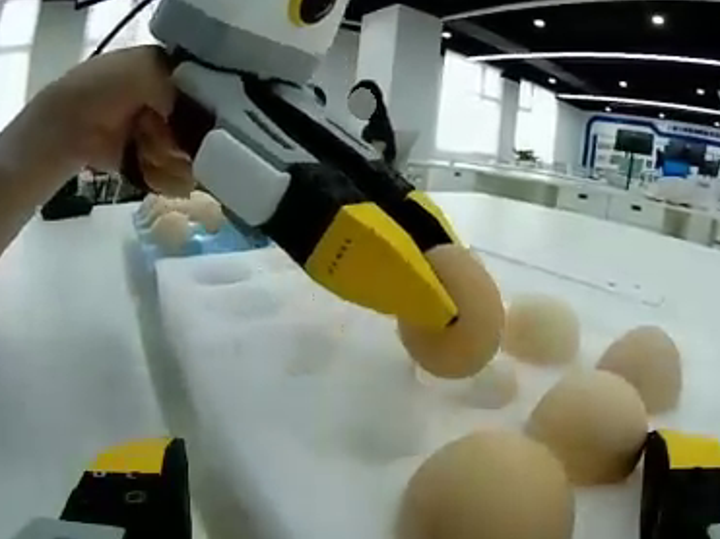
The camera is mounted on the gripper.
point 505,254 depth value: 1.6 ft
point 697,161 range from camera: 12.4 ft
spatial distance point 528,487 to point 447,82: 19.5 ft
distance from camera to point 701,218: 6.6 ft
